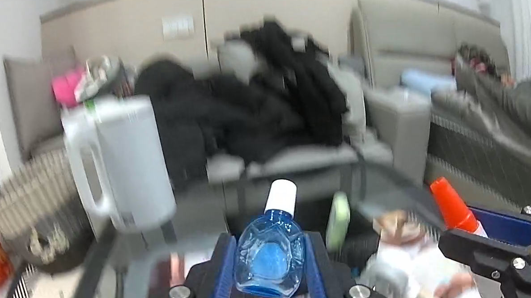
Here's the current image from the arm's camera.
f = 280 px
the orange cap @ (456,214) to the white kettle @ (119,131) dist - 455 mm.
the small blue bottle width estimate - 26 mm.
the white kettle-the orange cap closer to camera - The orange cap.
